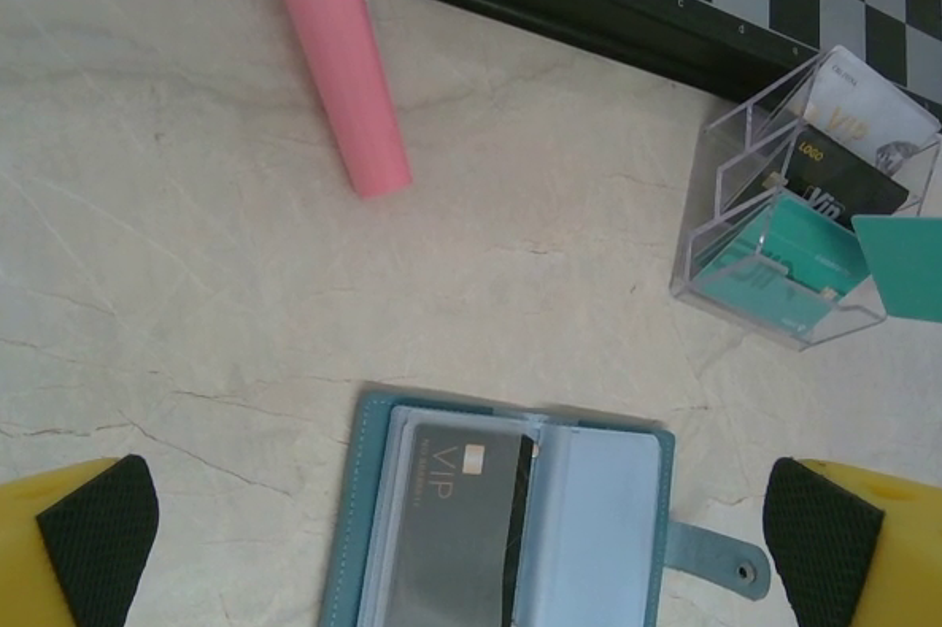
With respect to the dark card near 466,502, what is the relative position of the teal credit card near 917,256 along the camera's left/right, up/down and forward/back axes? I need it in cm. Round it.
19 cm right / 10 cm up / 2 cm forward.

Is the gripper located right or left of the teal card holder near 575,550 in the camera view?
Left.

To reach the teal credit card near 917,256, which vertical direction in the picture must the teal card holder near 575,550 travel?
Up.

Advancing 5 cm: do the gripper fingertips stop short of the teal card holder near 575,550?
Yes.

